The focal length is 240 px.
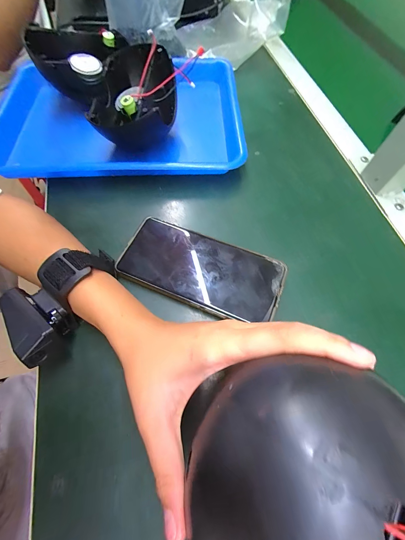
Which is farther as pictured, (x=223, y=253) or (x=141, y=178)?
(x=141, y=178)

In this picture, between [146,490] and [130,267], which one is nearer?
[146,490]

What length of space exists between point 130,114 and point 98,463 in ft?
1.09

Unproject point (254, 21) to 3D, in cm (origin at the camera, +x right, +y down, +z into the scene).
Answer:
(9.8, -46.5, 44.5)

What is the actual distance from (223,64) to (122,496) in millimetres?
542

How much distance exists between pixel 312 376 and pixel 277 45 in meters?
0.57

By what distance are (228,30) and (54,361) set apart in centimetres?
66.1

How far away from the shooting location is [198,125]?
13.79 inches

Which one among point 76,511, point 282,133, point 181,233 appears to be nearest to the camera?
point 76,511

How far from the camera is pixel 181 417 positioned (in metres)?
0.14

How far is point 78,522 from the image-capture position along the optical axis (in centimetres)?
17.1

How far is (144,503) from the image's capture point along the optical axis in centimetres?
17.1

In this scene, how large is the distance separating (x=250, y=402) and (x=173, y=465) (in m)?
0.05

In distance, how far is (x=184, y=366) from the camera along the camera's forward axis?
0.14m

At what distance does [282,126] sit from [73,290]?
1.216ft

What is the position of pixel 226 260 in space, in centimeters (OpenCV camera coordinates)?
(2.5, -0.9, 24.4)

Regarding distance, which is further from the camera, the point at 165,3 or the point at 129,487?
the point at 165,3

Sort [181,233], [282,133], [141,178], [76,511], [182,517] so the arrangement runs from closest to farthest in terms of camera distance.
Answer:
[182,517] < [76,511] < [181,233] < [141,178] < [282,133]

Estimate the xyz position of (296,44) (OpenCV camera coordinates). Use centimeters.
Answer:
(30.5, -73.1, 77.1)

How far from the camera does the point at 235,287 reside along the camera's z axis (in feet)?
0.76

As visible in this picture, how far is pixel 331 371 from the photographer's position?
116 mm

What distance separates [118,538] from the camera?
165 millimetres

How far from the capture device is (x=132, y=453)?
18.4 cm
